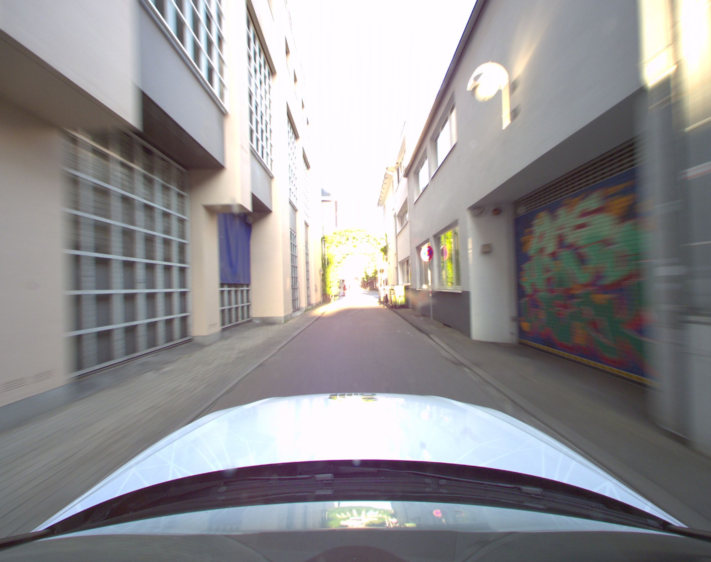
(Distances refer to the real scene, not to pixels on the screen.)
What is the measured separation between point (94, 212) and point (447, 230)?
8.86 meters

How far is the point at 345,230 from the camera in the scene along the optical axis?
88.7ft

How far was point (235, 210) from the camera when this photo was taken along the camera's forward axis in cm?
809

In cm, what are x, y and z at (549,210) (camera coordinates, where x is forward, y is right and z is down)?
(577, 379, -136)

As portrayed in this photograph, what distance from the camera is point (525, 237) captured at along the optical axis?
663 cm

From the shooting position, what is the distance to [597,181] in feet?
15.2

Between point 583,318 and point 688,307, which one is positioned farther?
point 583,318

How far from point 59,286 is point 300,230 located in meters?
13.8

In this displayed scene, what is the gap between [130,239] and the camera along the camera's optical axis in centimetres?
558

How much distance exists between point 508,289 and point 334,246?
70.8ft

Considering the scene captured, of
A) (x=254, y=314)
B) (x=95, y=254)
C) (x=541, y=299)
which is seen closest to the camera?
(x=95, y=254)

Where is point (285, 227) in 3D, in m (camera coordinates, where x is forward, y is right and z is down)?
(12.58, -3.06, -2.30)

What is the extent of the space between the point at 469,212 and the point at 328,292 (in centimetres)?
2034

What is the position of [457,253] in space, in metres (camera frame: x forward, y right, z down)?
(9.05, 3.14, -0.83)

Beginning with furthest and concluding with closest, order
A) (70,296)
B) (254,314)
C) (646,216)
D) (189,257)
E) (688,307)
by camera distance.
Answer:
(254,314)
(189,257)
(70,296)
(646,216)
(688,307)

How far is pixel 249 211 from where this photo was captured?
27.2 feet

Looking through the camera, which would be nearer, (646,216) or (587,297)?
(646,216)

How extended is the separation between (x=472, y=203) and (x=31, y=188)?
7.87 metres

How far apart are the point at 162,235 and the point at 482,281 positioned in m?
7.63

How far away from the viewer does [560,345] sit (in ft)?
18.3

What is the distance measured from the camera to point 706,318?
2.54 m

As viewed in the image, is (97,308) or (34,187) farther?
(97,308)

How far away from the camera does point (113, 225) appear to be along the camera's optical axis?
507 cm
